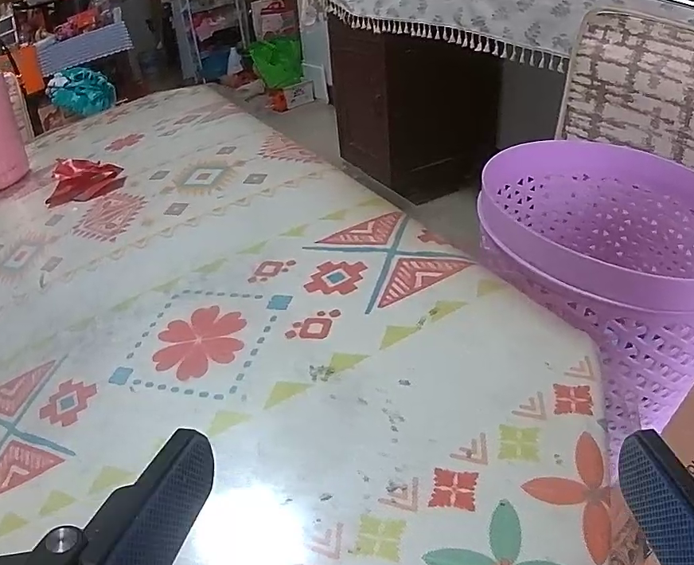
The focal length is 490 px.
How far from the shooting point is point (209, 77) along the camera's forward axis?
3.741 metres

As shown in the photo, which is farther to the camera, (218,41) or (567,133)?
(218,41)

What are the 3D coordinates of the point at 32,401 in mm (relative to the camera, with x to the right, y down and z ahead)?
(-181, 64, 229)

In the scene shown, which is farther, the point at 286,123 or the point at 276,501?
the point at 286,123

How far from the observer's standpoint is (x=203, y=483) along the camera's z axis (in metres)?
0.102

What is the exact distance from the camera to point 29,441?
0.207 metres

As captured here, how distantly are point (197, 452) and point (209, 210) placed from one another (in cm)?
29.5

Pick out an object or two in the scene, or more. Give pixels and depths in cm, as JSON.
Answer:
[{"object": "table", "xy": [103, 319], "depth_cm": 27.9}]

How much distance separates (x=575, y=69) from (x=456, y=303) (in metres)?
0.492

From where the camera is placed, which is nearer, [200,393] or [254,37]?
[200,393]

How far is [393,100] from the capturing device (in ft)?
5.123

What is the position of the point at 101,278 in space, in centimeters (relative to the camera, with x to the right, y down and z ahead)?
(-17.5, -0.3, 31.5)

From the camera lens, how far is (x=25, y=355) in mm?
260

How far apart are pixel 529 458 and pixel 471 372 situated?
0.168 ft

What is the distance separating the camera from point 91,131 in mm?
639

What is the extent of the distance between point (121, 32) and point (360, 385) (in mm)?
3130

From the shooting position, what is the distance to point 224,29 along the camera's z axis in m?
3.638

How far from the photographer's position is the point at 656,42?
1.492 ft
